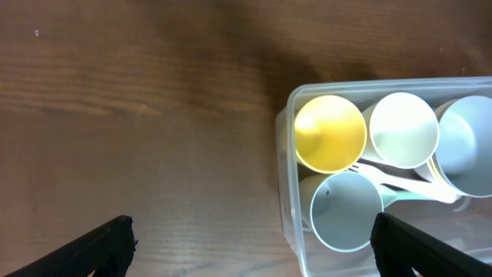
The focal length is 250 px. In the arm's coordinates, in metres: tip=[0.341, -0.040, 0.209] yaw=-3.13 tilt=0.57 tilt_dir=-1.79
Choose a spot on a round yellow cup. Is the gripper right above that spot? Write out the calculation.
Round yellow cup: at (328, 124)
Going straight down, the gripper lands at: (221, 183)
Gap right in the picture ≈ 0.118 m
Gap up in the picture ≈ 0.071 m
Picture right, in the arm's axes = (cos(yaw), sin(yaw)) = (cos(-3.13), sin(-3.13)) = (-1.000, -0.012)
Picture up, in the arm's axes = (-sin(yaw), cos(yaw)) = (0.012, -1.000)
Move = gap right · picture right + gap up · picture up = 0.118 · (-1.000, -0.012) + 0.071 · (0.012, -1.000) = (-0.117, -0.072) m
New position = tip + move = (0.341, -0.040) + (-0.117, -0.072) = (0.224, -0.112) m
Distance to move = √((-0.117)² + (-0.072)²) = 0.137 m
Lined up (within 0.02 m)? 0.137 ≥ 0.02, so no
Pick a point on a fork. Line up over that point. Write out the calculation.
Fork: at (436, 191)
Going straight down, the gripper lands at: (221, 183)
Gap right in the picture ≈ 0.287 m
Gap up in the picture ≈ -0.009 m
Picture right, in the arm's axes = (cos(yaw), sin(yaw)) = (cos(-3.13), sin(-3.13)) = (-1.000, -0.012)
Picture up, in the arm's axes = (-sin(yaw), cos(yaw)) = (0.012, -1.000)
Move = gap right · picture right + gap up · picture up = 0.287 · (-1.000, -0.012) + (-0.009) · (0.012, -1.000) = (-0.287, 0.006) m
New position = tip + move = (0.341, -0.040) + (-0.287, 0.006) = (0.054, -0.034) m
Distance to move = √((-0.287)² + 0.006²) = 0.287 m
Lined up already (within 0.02 m)? 0.287 ≥ 0.02, so no
